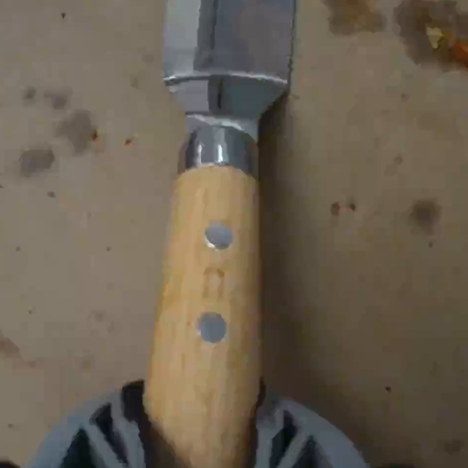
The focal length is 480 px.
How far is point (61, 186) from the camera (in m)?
0.161
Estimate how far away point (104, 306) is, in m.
0.152
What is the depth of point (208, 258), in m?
0.101
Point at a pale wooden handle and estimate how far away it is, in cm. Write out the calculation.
Location: (203, 383)
Edge pixels: (144, 397), (255, 407)
Size in the image = √((255 − 144)² + (407 − 397)²) = 111 px
Actual size ≈ 2.3 cm
Distance = focal length × actual size / size in the image = 480 × 2.3 / 111 = 9.9 cm
